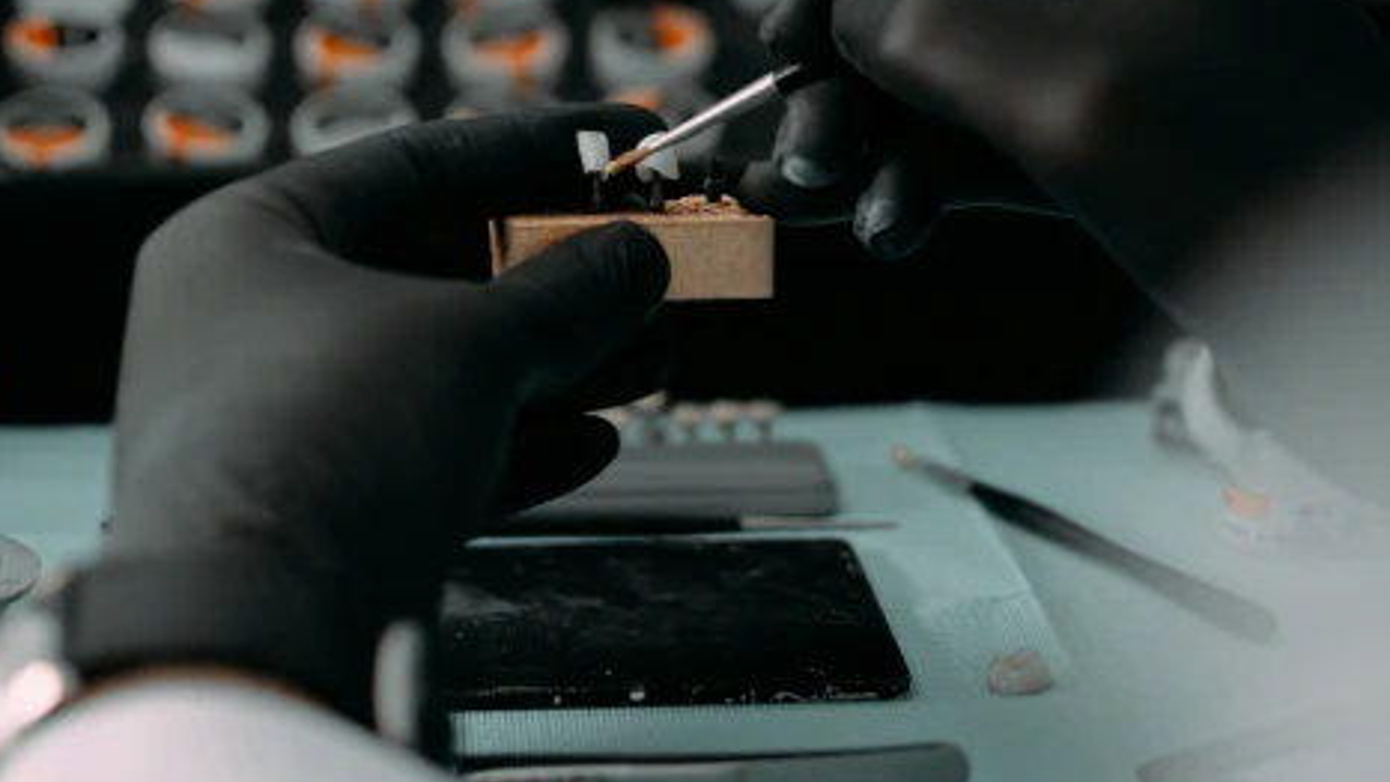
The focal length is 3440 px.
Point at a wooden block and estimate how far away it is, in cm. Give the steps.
Location: (684, 237)
Edge pixels: (493, 228), (771, 255)
Size in pixels = √((771 - 493)² + (255 - 228)²) = 279 px
Actual size ≈ 7.0 cm
Depth = focal length × actual size / size in pixels = 3440 × 7.0 / 279 = 86.3 cm
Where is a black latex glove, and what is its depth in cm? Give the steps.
Location: (380, 359)
Edge pixels: (117, 496), (636, 228)
Size in pixels = √((636 - 117)² + (496 - 228)²) = 584 px
Actual size ≈ 12.6 cm
Depth = focal length × actual size / size in pixels = 3440 × 12.6 / 584 = 74.2 cm
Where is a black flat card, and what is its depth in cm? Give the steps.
Location: (663, 628)
Edge pixels: (442, 628), (884, 628)
Size in pixels = 884 - 442 = 442 px
Actual size ≈ 11.0 cm
Depth = focal length × actual size / size in pixels = 3440 × 11.0 / 442 = 85.6 cm
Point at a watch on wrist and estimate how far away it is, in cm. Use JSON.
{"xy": [192, 634], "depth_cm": 62.9}
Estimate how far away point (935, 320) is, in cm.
112.2
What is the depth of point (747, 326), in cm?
111.7
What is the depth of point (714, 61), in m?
1.207
